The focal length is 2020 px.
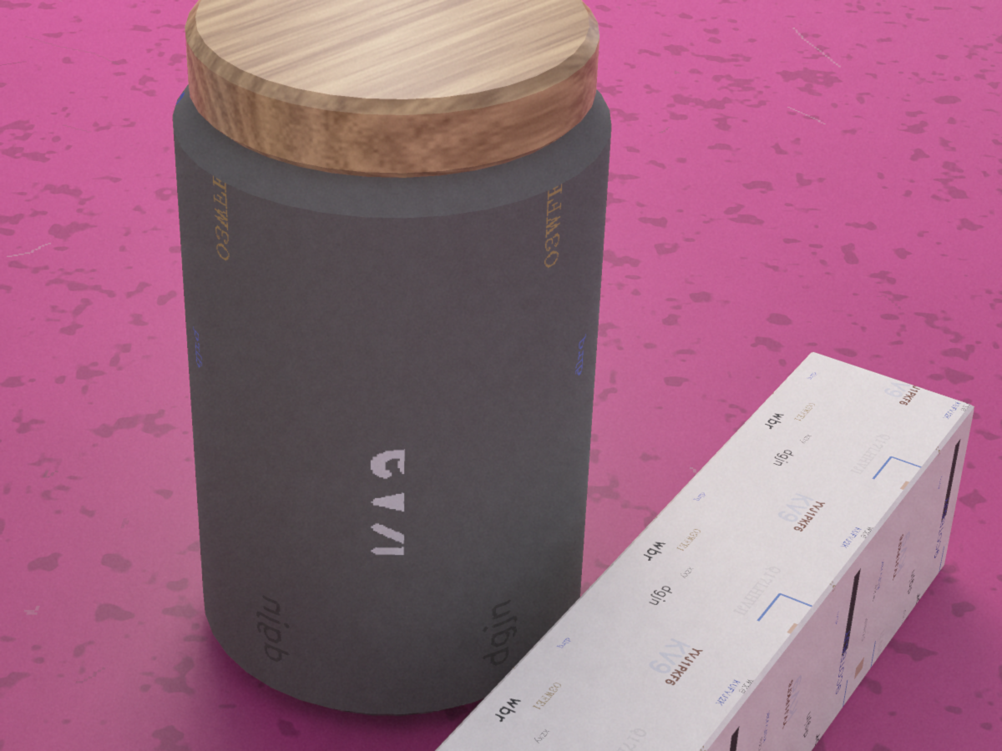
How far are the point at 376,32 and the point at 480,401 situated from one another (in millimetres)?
70

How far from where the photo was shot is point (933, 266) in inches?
23.02

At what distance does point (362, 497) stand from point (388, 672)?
0.044 metres

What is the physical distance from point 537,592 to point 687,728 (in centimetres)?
6.6

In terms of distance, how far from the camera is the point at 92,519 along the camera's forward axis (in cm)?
47.2

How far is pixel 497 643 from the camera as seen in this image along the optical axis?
41.0cm

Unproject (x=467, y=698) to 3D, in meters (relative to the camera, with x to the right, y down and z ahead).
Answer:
(-0.007, 0.066, 0.413)

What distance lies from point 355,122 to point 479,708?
105 mm

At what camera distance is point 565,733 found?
351 millimetres

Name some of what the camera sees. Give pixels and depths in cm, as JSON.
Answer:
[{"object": "jar", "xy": [391, 335], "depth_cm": 36.1}]

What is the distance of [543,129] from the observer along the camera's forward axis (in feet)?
1.166

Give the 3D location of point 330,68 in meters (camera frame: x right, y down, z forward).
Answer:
(-0.030, -0.053, 0.351)

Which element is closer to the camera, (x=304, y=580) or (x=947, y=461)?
(x=304, y=580)

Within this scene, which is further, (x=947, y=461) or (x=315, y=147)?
(x=947, y=461)

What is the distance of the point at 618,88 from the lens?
68.0 centimetres

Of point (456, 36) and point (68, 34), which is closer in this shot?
point (456, 36)

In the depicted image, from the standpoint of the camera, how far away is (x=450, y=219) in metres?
0.350

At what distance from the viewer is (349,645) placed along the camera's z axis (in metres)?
0.402
